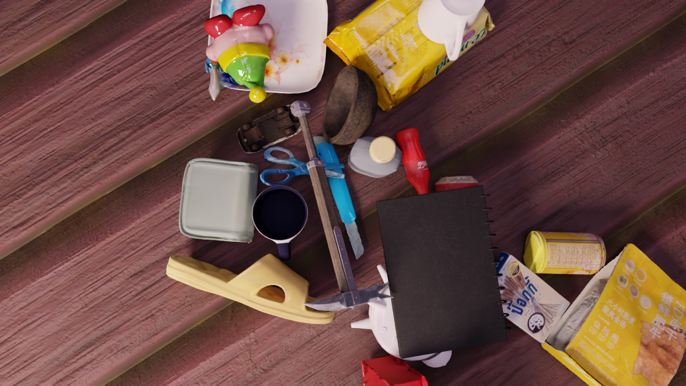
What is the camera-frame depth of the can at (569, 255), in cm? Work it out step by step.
Opposite edges: (523, 251), (606, 255)
Physical size across the view ≈ 13.1 cm
Apparent size = √((606 − 523)² + (255 − 251)²) = 83 px
Focal length ≈ 490 px
Distance = focal length × physical size / apparent size = 490 × 13.1 / 83 = 77.3 cm
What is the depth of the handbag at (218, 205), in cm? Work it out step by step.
Opposite edges: (219, 159), (220, 241)
Physical size across the view ≈ 12.5 cm
Apparent size = √((220 − 219)² + (241 − 159)²) = 82 px
Distance = focal length × physical size / apparent size = 490 × 12.5 / 82 = 74.7 cm
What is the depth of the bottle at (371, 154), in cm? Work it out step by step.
Opposite edges: (348, 158), (402, 157)
Physical size across the view ≈ 7.9 cm
Apparent size = √((402 − 348)² + (158 − 157)²) = 54 px
Distance = focal length × physical size / apparent size = 490 × 7.9 / 54 = 71.7 cm
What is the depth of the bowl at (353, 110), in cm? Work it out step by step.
Opposite edges: (364, 71), (333, 144)
Physical size across the view ≈ 12.1 cm
Apparent size = √((364 − 333)² + (144 − 71)²) = 79 px
Distance = focal length × physical size / apparent size = 490 × 12.1 / 79 = 75.1 cm
